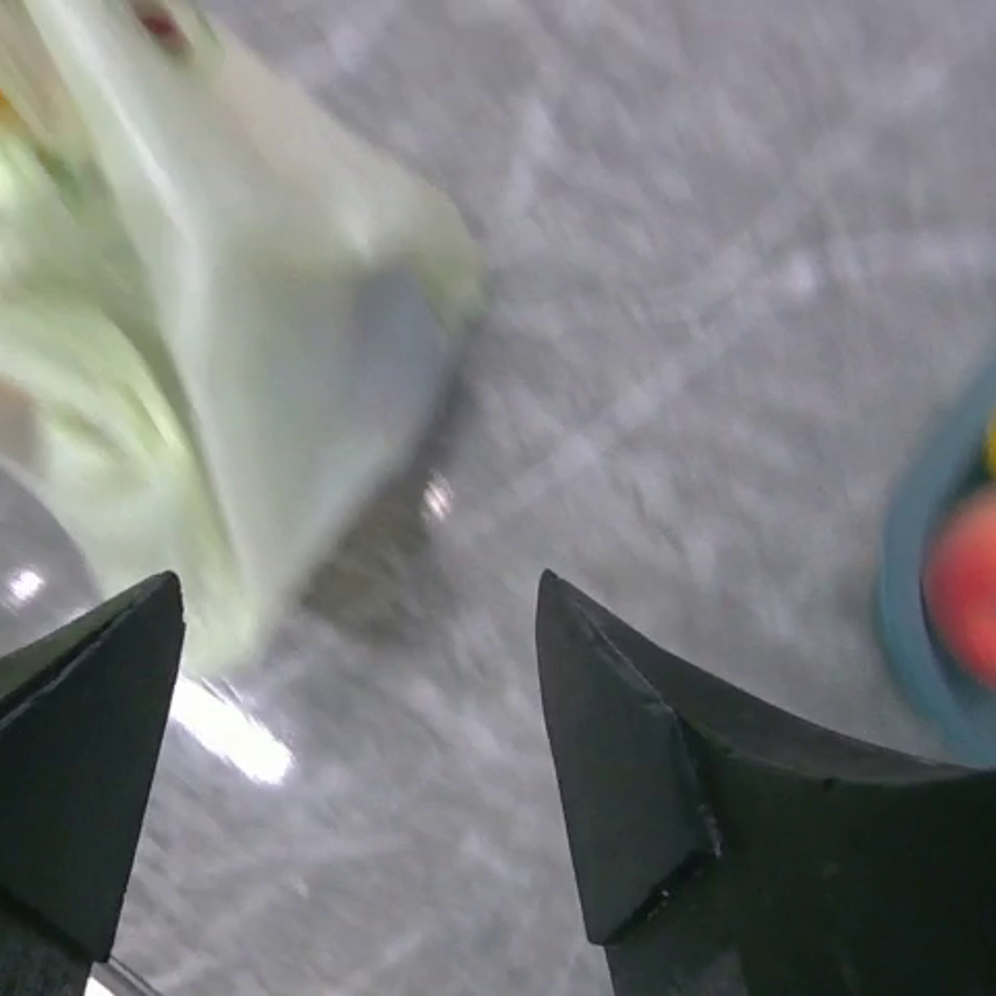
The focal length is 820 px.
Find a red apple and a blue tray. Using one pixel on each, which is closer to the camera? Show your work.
Red apple: at (978, 571), depth ≈ 28.5 cm
Blue tray: at (982, 725), depth ≈ 32.6 cm
Depths: 28.5 < 32.6
Answer: red apple
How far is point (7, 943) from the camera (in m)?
0.08
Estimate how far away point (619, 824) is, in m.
0.10
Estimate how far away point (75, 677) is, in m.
0.10
